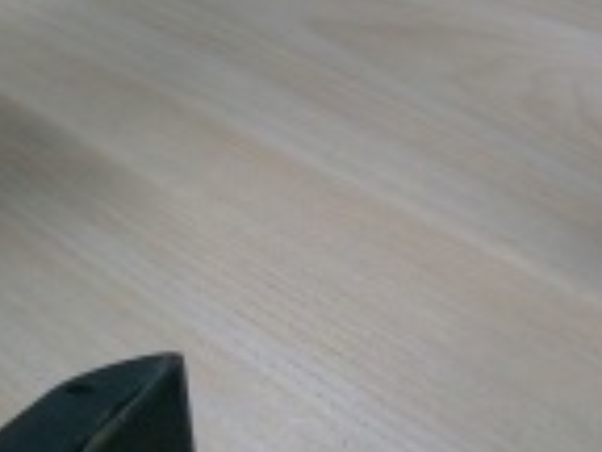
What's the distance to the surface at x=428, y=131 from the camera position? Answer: ~22.7cm
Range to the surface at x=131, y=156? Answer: ~23.6cm
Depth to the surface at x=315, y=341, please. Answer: ~17.5cm
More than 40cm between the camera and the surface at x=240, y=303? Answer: no
